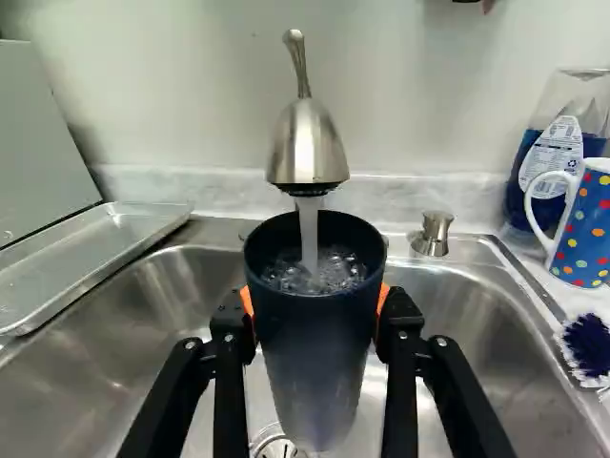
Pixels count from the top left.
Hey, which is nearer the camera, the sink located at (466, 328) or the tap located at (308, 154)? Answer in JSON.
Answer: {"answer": "tap"}
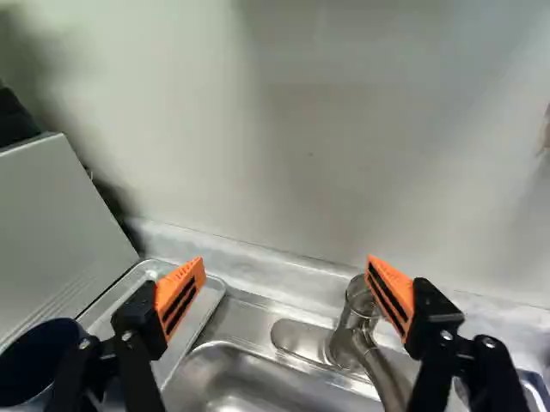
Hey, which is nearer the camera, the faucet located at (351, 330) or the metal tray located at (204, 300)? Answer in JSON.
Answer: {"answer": "faucet"}
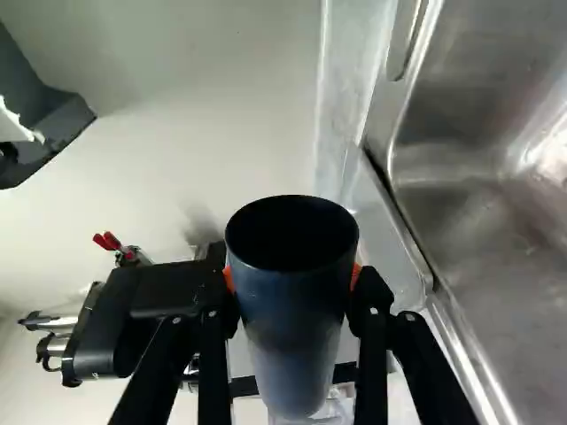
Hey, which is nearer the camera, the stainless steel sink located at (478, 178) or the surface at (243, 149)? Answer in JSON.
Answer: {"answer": "stainless steel sink located at (478, 178)"}
